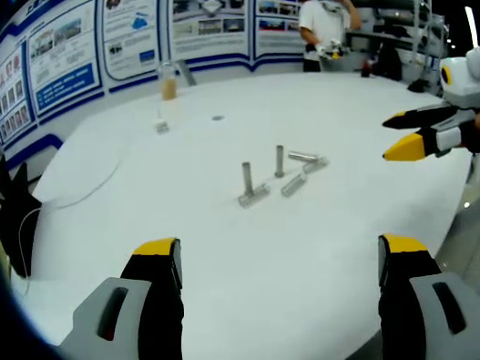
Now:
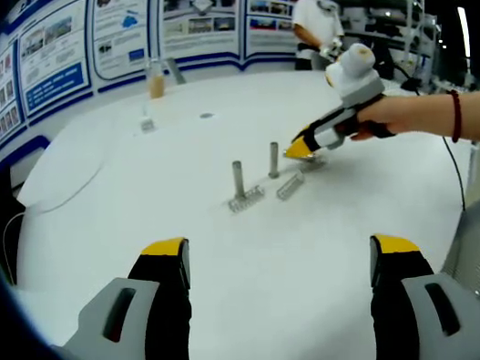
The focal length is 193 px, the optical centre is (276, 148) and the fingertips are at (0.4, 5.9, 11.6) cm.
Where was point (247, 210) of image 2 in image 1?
[255, 206]
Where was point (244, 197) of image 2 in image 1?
[253, 194]
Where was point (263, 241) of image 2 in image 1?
[268, 233]
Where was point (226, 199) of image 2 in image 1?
[236, 195]
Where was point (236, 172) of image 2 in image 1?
[245, 172]
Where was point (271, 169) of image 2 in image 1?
[277, 169]
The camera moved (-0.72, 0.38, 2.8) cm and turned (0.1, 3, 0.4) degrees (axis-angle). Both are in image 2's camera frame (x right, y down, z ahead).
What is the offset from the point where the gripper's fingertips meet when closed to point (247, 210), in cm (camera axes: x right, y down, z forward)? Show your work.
In image 1: (255, 206)
Lens distortion: small
With the camera's turn undone = (255, 206) rotated by (-0.1, -3, -0.4) degrees = (245, 207)
Parallax in y = 207 - 210 = -3 px, too small to triangulate
Depth: about 24.0 cm
Right of the camera: about -3.8 cm
Down from the camera: about 8.1 cm
From the fingertips = (right, down, depth) - fingertips = (-3.8, 8.1, 24.0) - (0.4, 5.9, 11.6) = (-4.2, 2.2, 12.4) cm
If I closed now, would that point be between the fingertips? no
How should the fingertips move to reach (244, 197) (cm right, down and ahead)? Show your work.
In image 1: (253, 194)
Lens distortion: small
With the camera's turn undone = (253, 194) rotated by (-0.1, -3, -0.4) degrees = (243, 195)
Parallax in y = 195 - 197 = -2 px, too small to triangulate
Depth: about 25.7 cm
Right of the camera: about -4.3 cm
Down from the camera: about 6.8 cm
From the fingertips = (right, down, depth) - fingertips = (-4.3, 6.8, 25.7) - (0.4, 5.9, 11.6) = (-4.7, 0.9, 14.1) cm
If I closed now, would that point be between the fingertips? no
